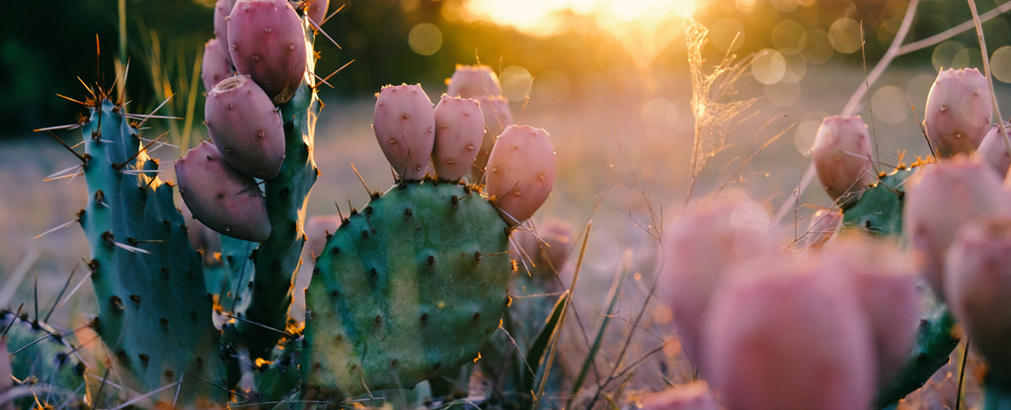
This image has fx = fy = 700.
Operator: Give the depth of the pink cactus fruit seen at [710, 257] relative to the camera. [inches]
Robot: 8.9 inches
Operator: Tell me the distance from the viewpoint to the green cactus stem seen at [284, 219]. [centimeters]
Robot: 45.6 centimeters
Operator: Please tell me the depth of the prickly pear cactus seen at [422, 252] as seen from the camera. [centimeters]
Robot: 43.5 centimeters
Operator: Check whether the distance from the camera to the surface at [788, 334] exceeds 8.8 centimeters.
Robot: yes
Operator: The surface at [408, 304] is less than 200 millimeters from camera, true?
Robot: no
